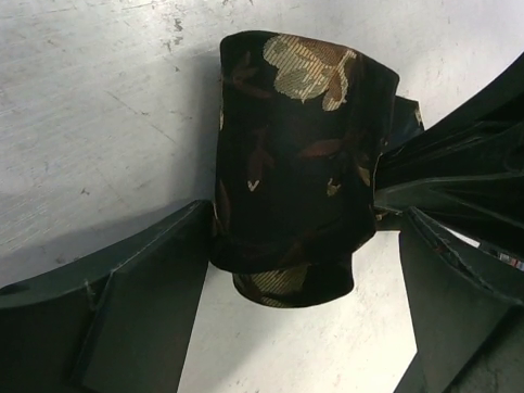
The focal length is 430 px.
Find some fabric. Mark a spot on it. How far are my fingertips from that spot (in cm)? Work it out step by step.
Where the fingertips would meet: at (304, 213), depth ≈ 14.9 cm
Fabric: at (307, 104), depth ≈ 12.0 cm
Ahead = object depth − fingertip depth = 12.0 − 14.9 = -2.9 cm
Right of the fingertips ≈ 0.2 cm
Down from the fingertips ≈ -3.4 cm
Total distance = √(ahead² + right² + down²) = √((-2.9)² + 0.2² + (-3.4)²) = 4.5 cm
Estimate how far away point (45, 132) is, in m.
0.110
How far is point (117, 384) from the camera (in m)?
0.081
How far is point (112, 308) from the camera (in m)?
0.078
